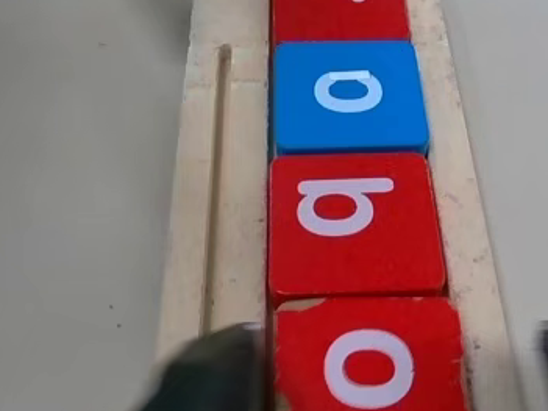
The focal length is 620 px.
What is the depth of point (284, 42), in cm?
13.5
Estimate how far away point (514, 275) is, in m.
0.117
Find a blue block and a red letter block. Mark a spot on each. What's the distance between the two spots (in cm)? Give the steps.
Blue block: pixel (345, 97), depth ≈ 12.7 cm
Red letter block: pixel (370, 403), depth ≈ 9.2 cm
Difference in the image plane ≈ 5.6 cm
Depth difference = 12.7 − 9.2 = 3.5 cm
Total distance = √(difference in the image plane² + depth difference²) = √(5.6² + 3.5²) = 6.6 cm
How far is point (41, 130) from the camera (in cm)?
13.3
